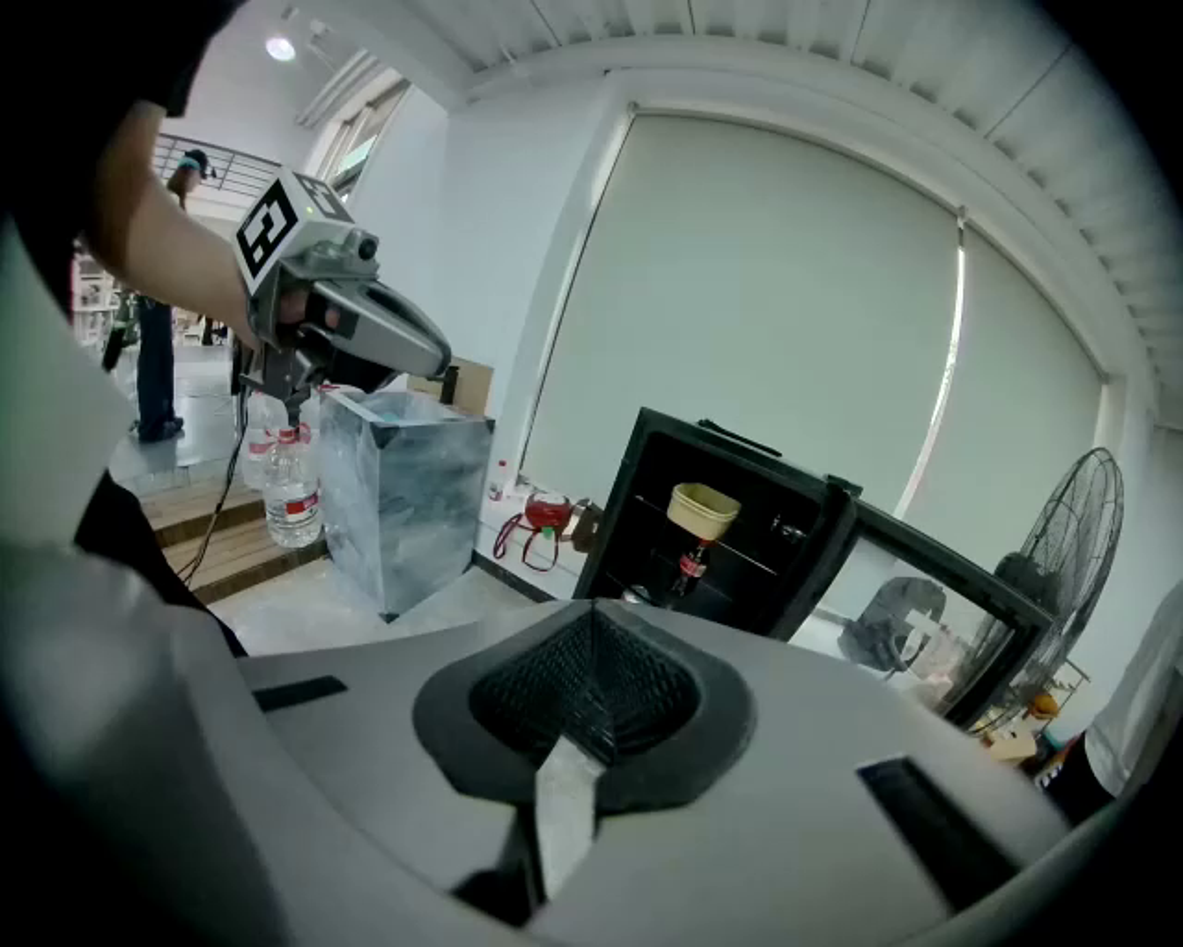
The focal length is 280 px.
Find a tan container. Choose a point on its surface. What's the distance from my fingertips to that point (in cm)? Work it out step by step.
Where the fingertips would meet: at (577, 599), depth ≈ 10.7 cm
Tan container: at (699, 507), depth ≈ 47.1 cm
Ahead = object depth - fingertip depth = 47.1 - 10.7 = 36.4 cm
Right of the fingertips ≈ 19.2 cm
Down from the fingertips ≈ 1.7 cm
Distance = sqrt(ahead^2 + right^2 + down^2) = sqrt(36.4^2 + 19.2^2 + 1.7^2) = 41.2 cm
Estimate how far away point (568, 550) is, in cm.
121.3
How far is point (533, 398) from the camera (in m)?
1.35
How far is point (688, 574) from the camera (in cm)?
61.3
